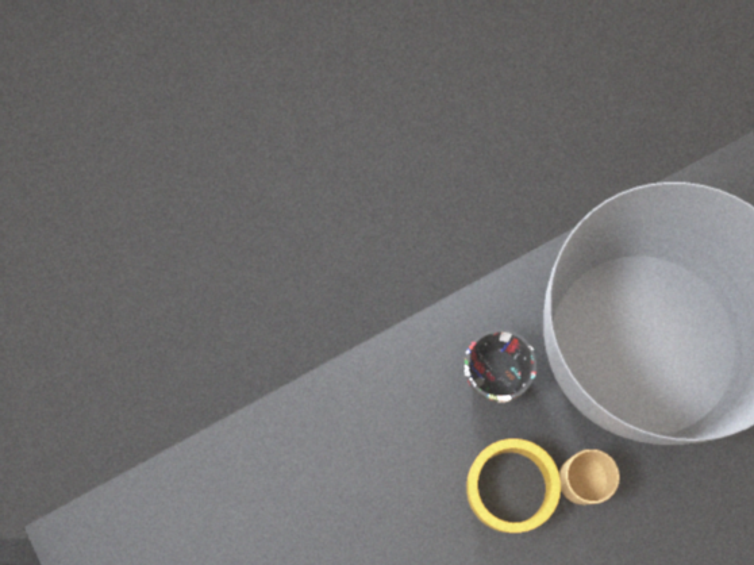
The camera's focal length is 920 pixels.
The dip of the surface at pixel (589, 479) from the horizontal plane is 0 deg.
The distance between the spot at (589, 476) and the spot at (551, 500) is 3 inches.
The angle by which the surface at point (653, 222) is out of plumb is 8 deg.
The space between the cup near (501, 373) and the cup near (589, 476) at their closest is 3 inches.
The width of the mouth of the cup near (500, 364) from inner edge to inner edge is 3 inches.
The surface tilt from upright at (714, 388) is 90 deg.
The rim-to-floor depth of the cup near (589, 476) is 2 inches.
